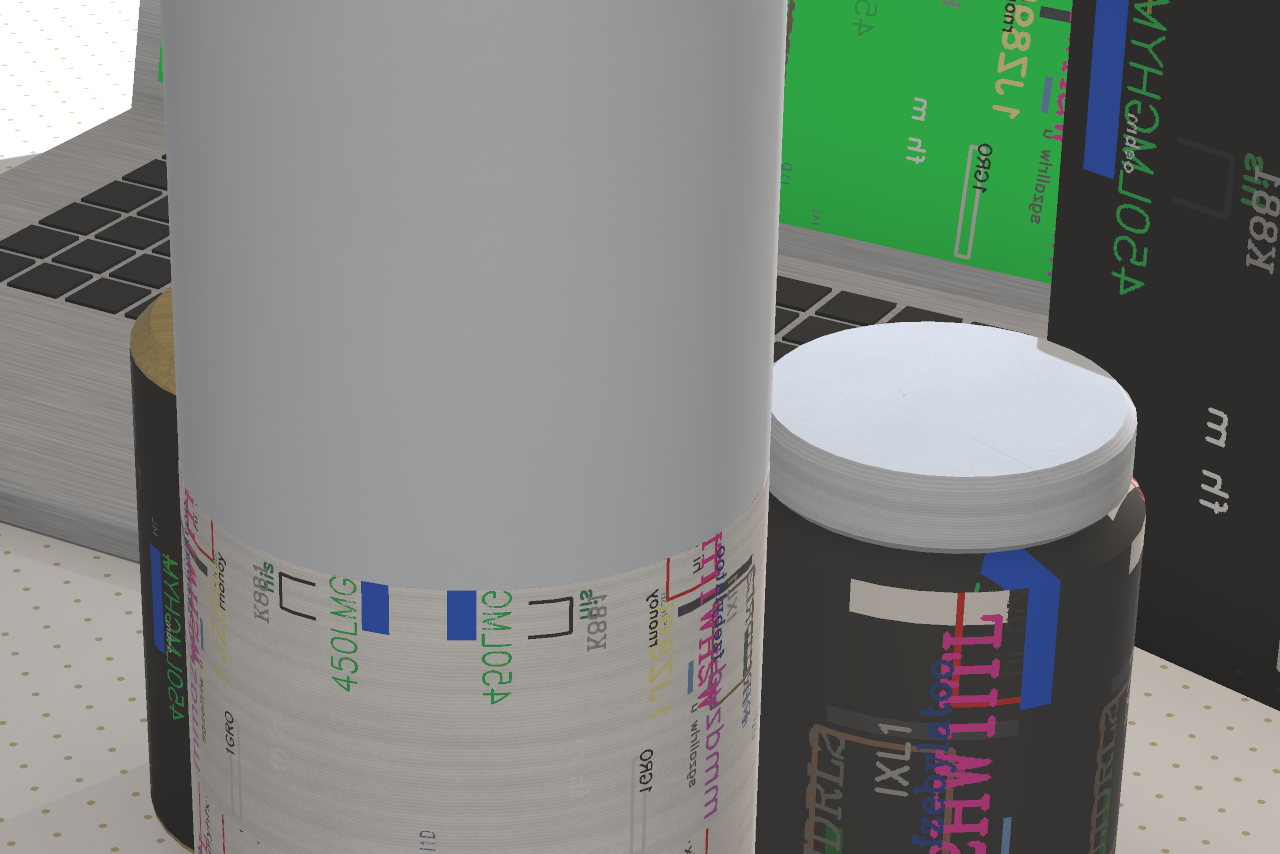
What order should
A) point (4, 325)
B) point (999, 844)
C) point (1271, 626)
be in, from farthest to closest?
point (4, 325) → point (1271, 626) → point (999, 844)

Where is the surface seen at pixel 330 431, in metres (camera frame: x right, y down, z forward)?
(-0.042, 0.001, 0.488)

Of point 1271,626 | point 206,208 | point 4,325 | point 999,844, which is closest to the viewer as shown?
point 206,208

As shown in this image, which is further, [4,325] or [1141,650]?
[4,325]

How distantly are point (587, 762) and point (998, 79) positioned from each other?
45.1 centimetres

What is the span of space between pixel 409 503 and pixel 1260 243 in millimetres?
302

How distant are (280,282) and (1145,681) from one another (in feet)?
1.16

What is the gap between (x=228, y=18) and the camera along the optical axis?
472 mm

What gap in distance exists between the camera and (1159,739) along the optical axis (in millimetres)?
764

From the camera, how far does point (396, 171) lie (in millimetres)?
468

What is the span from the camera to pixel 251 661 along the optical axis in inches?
20.22

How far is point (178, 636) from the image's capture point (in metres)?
0.69

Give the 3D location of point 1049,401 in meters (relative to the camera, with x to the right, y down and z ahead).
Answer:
(0.074, -0.005, 0.644)

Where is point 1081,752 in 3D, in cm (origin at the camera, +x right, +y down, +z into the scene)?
(8.0, 5.9, 64.6)

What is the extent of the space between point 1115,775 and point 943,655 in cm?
5.7

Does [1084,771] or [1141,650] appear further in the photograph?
[1141,650]

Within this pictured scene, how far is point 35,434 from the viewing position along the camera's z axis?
2.821 ft

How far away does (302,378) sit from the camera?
48.7 cm

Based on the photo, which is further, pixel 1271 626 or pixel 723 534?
pixel 1271 626

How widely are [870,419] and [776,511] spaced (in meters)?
0.02

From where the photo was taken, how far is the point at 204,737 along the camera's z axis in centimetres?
53.4

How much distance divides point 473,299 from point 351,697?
66 mm

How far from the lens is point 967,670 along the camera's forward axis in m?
0.63
